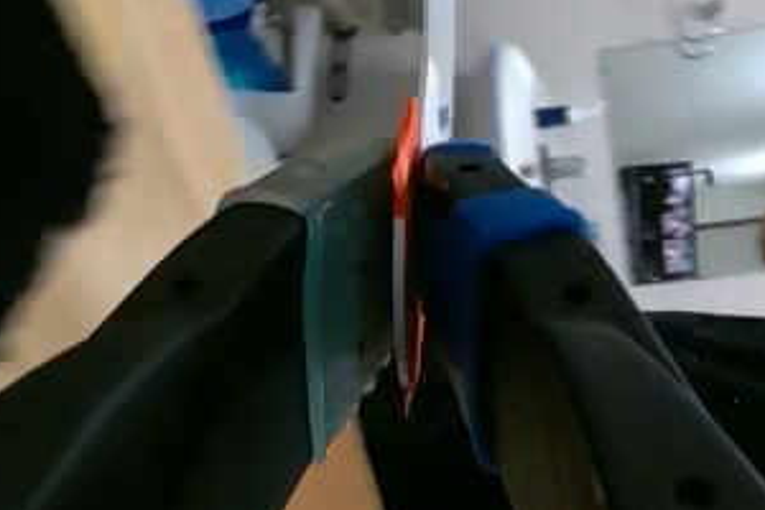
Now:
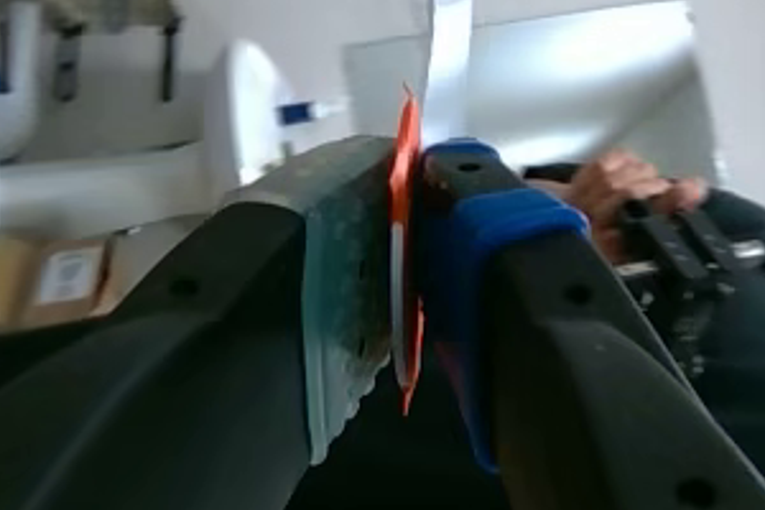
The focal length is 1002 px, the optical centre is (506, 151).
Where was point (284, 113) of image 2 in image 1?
[539, 116]
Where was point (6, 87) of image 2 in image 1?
[289, 87]
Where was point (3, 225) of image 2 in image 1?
hidden
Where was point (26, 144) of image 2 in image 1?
[302, 140]
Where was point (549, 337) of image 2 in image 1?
on the gripper
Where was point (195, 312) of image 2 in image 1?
on the gripper
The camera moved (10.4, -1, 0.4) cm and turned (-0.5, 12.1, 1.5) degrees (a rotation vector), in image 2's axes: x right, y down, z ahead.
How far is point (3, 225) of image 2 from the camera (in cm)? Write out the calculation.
Same point in image 1: hidden, so can't triangulate
Depth ≈ 215.4 cm
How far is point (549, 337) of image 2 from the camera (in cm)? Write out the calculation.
Same point in image 1: it moves with the camera, so can't triangulate
Depth ≈ 8.5 cm
